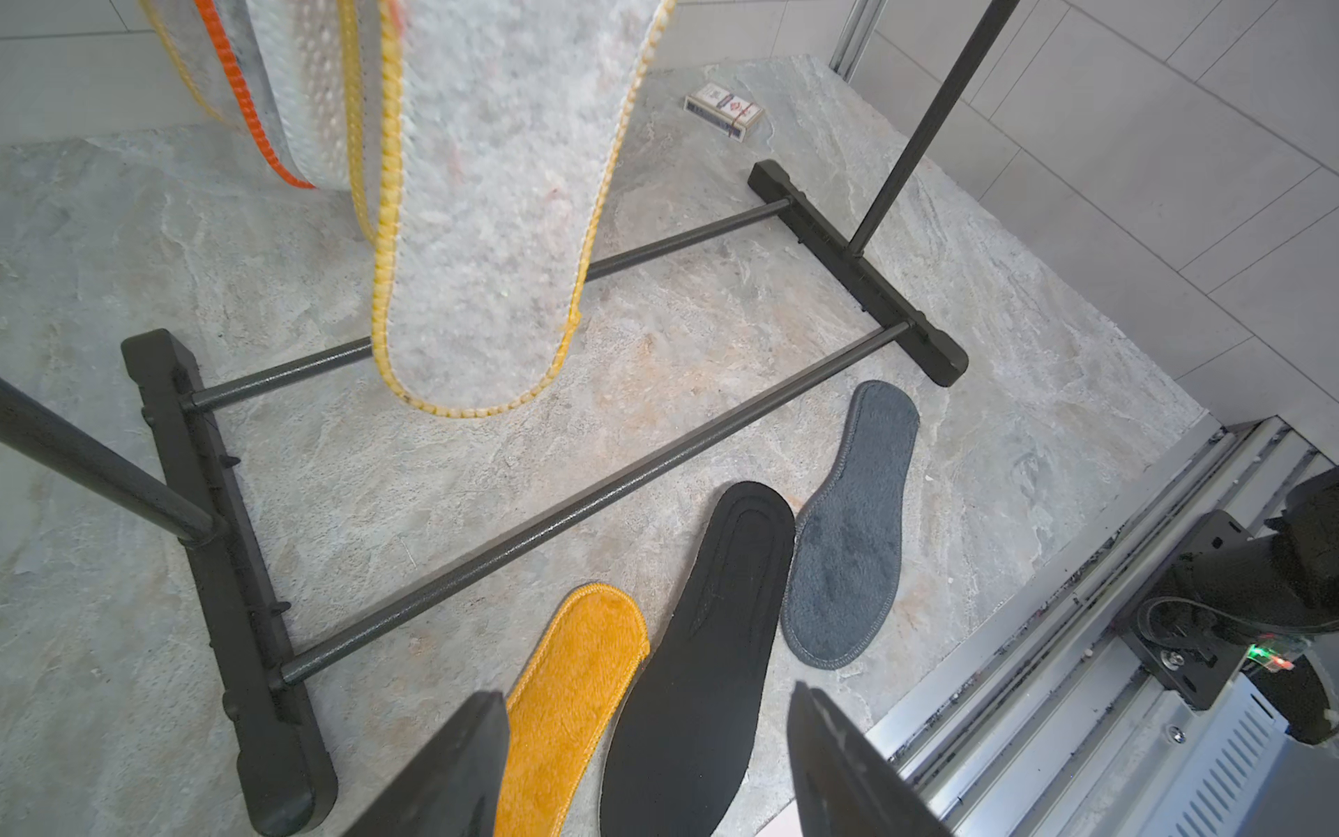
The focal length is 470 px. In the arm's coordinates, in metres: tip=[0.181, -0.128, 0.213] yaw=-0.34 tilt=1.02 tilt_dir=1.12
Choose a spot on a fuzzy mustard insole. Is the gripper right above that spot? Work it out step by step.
Fuzzy mustard insole: at (593, 649)
Where the gripper would land: (585, 724)
Offset right in the picture ≈ 0.002 m
Offset up in the picture ≈ 0.037 m
Picture right, in the arm's axes = (cos(yaw), sin(yaw)) = (cos(-0.34), sin(-0.34)) = (0.943, -0.333)
Picture up, in the arm's axes = (-sin(yaw), cos(yaw)) = (0.333, 0.943)
Move = offset right × picture right + offset up × picture up = 0.002 × (0.943, -0.333) + 0.037 × (0.333, 0.943) = (0.014, 0.034) m
Goal = tip + move = (0.181, -0.128) + (0.014, 0.034) = (0.195, -0.094) m
Length of the move = √(0.014² + 0.034²) = 0.037 m
Lined up (within 0.02 m)? 0.037 ≥ 0.02, so no
